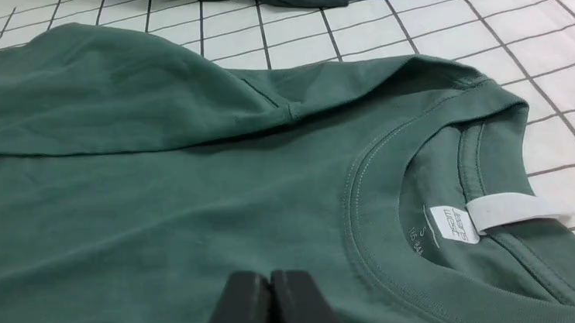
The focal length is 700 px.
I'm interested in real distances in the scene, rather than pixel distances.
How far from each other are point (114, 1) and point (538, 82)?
0.41 metres

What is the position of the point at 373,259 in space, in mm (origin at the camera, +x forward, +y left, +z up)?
(331, -40, -46)

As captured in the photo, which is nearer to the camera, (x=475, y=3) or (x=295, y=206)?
(x=295, y=206)

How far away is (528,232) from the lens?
0.32m

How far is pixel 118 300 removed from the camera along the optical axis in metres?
0.34

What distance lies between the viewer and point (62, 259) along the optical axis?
37.2cm

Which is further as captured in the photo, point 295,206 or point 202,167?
point 202,167

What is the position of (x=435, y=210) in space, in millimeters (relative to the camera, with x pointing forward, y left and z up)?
(343, -71, -23)

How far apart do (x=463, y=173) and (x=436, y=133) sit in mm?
34

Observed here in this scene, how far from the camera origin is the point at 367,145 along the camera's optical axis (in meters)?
0.39

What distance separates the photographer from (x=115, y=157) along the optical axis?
17.51 inches

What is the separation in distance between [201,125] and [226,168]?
0.04 m

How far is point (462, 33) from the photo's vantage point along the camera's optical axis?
470 mm

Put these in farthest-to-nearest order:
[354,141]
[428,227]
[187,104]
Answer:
[187,104], [354,141], [428,227]

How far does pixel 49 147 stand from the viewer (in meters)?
0.47

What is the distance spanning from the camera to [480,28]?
471 mm

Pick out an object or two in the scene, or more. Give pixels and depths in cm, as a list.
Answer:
- collar (395, 221): 34.7 cm
- white label (511, 210): 33.3 cm

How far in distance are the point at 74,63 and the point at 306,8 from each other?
184 mm
